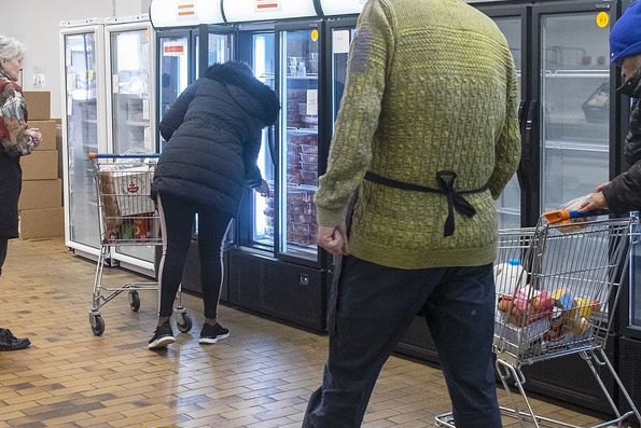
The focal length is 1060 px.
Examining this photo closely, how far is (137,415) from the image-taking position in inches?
194

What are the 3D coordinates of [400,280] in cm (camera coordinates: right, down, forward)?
(23, 19, 306)

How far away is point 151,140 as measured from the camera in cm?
822

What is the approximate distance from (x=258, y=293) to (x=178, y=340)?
778 mm

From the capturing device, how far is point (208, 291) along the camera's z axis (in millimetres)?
6274

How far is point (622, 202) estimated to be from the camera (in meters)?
3.52

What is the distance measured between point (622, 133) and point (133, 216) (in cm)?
330

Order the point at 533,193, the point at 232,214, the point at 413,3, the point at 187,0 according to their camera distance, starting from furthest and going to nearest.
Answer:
1. the point at 187,0
2. the point at 232,214
3. the point at 533,193
4. the point at 413,3

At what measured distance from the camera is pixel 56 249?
9.80 meters

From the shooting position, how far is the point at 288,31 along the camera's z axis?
6529 millimetres

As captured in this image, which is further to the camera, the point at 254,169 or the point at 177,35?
the point at 177,35

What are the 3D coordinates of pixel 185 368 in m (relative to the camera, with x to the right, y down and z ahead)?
(-0.71, 0.81, 5.72)

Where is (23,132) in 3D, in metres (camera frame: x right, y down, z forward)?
(-1.63, -0.45, 5.92)

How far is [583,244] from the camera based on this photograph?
3919 mm

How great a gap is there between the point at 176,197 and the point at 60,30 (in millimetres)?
4198

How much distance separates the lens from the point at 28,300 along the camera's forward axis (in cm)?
751

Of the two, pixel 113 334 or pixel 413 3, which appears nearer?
pixel 413 3

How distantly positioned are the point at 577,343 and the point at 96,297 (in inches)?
137

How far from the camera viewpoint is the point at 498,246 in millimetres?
3624

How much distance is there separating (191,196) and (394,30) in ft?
9.76

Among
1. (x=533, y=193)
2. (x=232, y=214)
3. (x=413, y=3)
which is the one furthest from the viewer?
(x=232, y=214)

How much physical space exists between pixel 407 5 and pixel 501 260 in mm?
1331

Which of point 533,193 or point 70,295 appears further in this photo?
point 70,295
